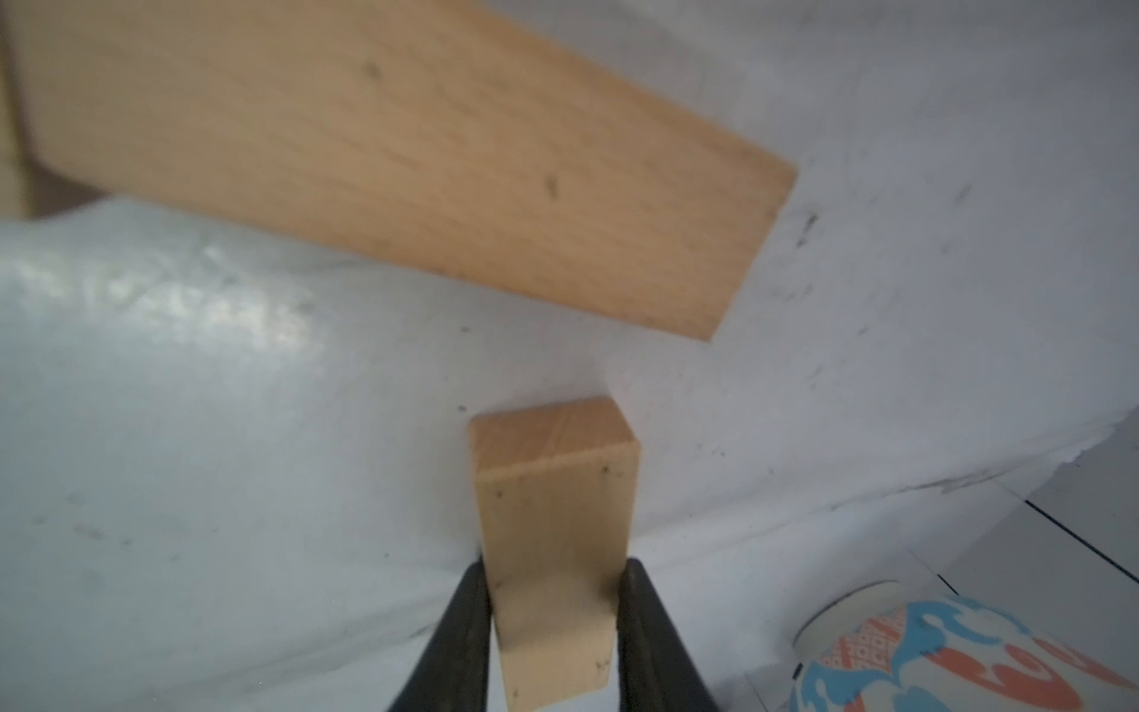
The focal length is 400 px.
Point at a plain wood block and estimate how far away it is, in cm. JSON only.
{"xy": [555, 631], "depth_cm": 9.0}
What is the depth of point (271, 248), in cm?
5.3
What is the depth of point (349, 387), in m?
0.07
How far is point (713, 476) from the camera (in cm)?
10.0
